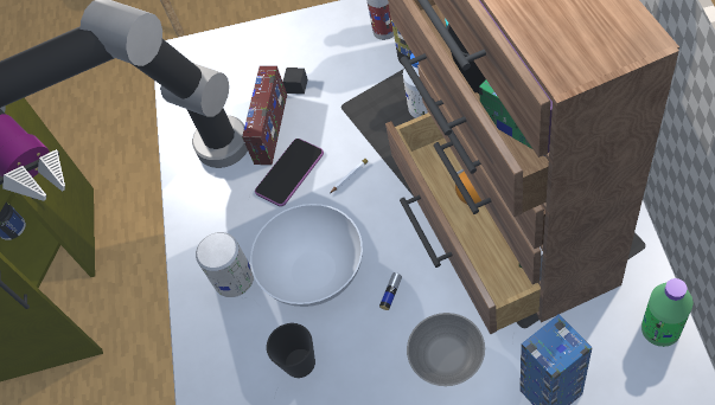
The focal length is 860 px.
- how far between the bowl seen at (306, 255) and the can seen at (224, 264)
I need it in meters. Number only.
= 0.17
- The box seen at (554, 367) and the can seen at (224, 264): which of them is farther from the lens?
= can
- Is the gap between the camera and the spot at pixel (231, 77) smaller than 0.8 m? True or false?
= False
